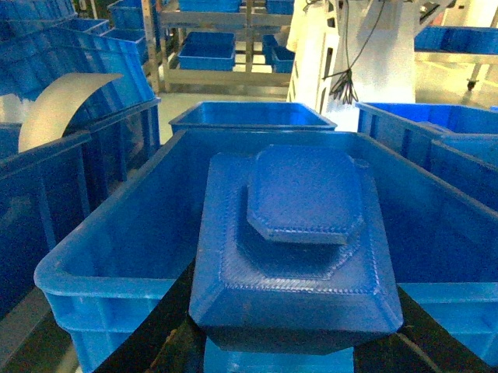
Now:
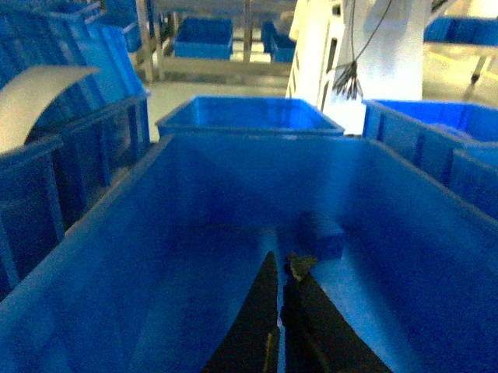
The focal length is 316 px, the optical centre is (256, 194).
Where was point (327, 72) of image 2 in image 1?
[324, 80]
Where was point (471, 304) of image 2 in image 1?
[433, 252]
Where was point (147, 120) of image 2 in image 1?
[157, 124]
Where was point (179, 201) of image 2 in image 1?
[191, 189]
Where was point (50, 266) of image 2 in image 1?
[106, 207]
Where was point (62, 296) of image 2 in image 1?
[115, 228]
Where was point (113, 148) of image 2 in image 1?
[129, 148]
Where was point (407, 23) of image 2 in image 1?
[397, 33]
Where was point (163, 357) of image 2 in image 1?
hidden
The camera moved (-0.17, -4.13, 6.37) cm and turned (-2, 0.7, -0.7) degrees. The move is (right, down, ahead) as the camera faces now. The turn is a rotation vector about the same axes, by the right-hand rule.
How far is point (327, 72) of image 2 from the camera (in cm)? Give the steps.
In image 1: (324, 80)
Lens distortion: small
Without the rotation = (324, 80) rotated by (2, -0.7, 0.7) degrees = (322, 69)
Parallax in x = 322 - 327 = -5 px, too small to triangulate
Depth ≈ 111.5 cm
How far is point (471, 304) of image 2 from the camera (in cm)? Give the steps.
In image 1: (433, 252)
Lens distortion: small
Without the rotation = (433, 252) rotated by (2, -0.7, 0.7) degrees = (426, 242)
Parallax in y = 242 - 304 = -62 px
Pixels from centre = 242 - 194 = 48 px
Depth = (focal length * move down - pixels from centre * move ahead) / parallax = (316 * (-4.13) - 48 * 6.37) / (-62) = (-1305.08 - 305.76) / (-62) = -1610.84 / (-62) = 26.0 cm
